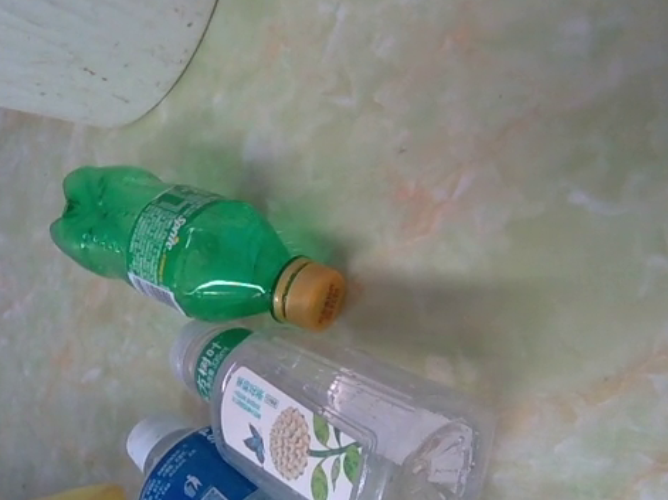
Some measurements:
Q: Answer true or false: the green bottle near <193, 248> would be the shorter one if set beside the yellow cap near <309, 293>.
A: false
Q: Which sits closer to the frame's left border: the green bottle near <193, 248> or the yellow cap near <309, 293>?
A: the green bottle
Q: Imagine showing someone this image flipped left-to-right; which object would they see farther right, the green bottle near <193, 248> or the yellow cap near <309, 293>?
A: the green bottle
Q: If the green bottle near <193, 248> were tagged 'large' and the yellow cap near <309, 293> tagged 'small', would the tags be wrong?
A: no
